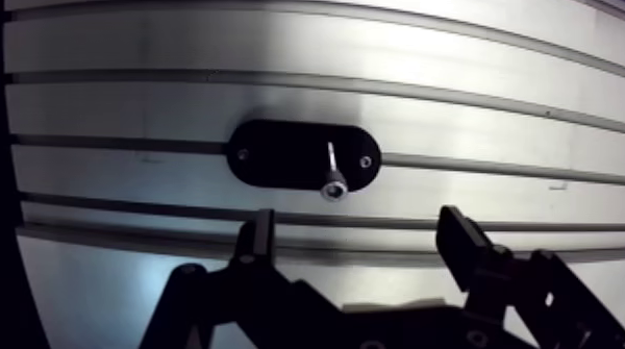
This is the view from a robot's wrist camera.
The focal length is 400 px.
Pick the farther one: the slim silver bolt at [331, 174] or the spot at pixel [371, 290]. spot at pixel [371, 290]
The spot at pixel [243, 7] or the spot at pixel [208, 234]: which one is nearer the camera? spot at pixel [243, 7]
Can you measure the slim silver bolt at [331, 174] to the spot at pixel [243, 7] in m? 0.123
closest to cam between the spot at pixel [569, 231] and the spot at pixel [11, 127]? spot at pixel [11, 127]
How much distance separates the camera from the spot at pixel [433, 80] in m? 0.264
Has the spot at pixel [367, 168] got more than 0.13 m of space between it and the camera? Return a boolean. True
Estimate the true distance between the spot at pixel [569, 231] and the spot at pixel [367, 168]. (in m) 0.218
